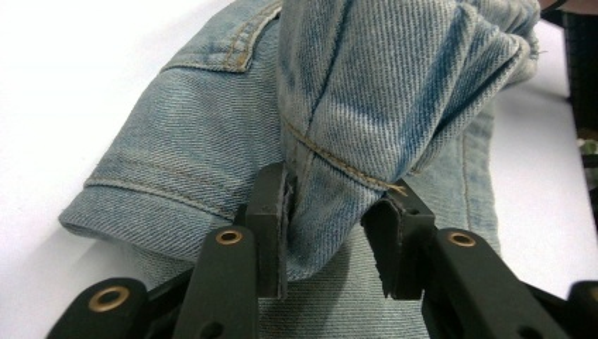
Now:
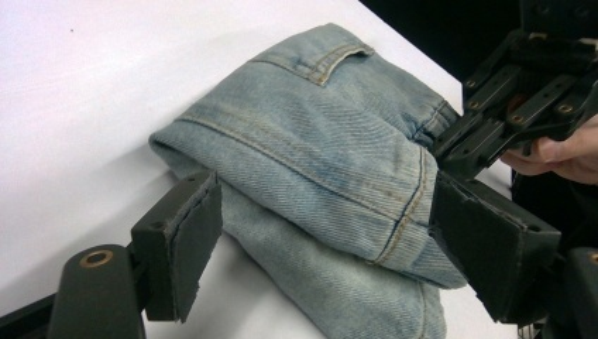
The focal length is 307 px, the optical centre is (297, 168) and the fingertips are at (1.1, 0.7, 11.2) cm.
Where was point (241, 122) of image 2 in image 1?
[152, 170]
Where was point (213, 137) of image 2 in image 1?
[121, 199]
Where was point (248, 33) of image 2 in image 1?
[173, 25]
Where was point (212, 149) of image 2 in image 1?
[121, 216]
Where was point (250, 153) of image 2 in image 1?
[171, 205]
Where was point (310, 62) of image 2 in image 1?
[225, 43]
